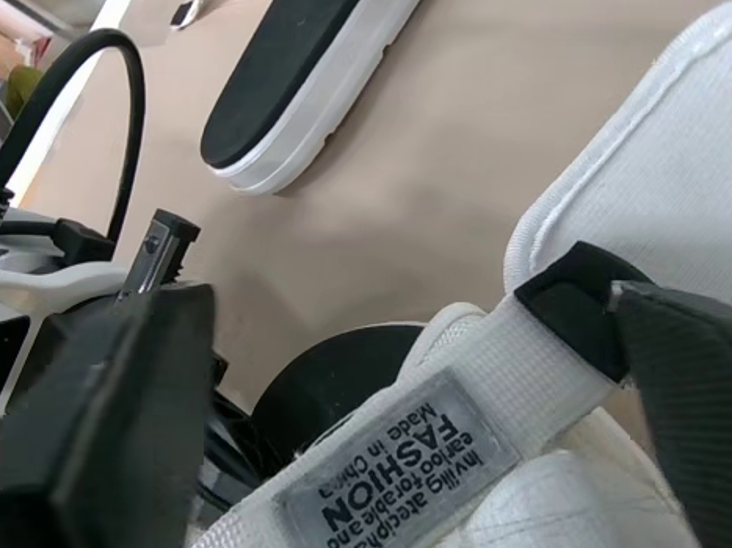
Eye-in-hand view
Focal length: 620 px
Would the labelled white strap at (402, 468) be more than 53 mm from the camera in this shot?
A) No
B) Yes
B) Yes
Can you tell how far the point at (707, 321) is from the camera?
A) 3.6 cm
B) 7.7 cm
B) 7.7 cm
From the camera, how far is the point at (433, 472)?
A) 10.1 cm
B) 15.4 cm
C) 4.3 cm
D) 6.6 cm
A) 10.1 cm
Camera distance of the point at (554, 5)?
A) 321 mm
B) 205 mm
B) 205 mm
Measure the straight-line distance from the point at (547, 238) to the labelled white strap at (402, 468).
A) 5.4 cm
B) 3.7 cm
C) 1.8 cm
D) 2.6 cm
A) 5.4 cm
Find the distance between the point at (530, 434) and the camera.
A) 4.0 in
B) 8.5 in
A) 4.0 in
